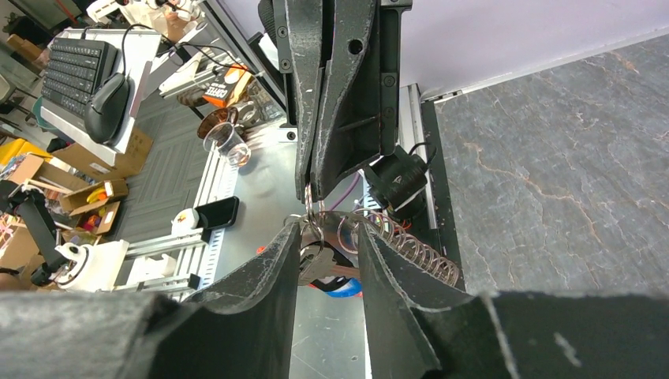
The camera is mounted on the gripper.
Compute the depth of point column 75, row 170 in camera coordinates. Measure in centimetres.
Roughly 277.4cm
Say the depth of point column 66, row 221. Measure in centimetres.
Roughly 249.0cm
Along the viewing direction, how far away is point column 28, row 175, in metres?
Roughly 2.440m
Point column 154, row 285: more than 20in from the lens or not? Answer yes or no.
Yes
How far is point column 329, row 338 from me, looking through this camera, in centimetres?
Roughly 54.5cm
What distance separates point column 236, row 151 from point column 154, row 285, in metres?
Roughly 0.360m
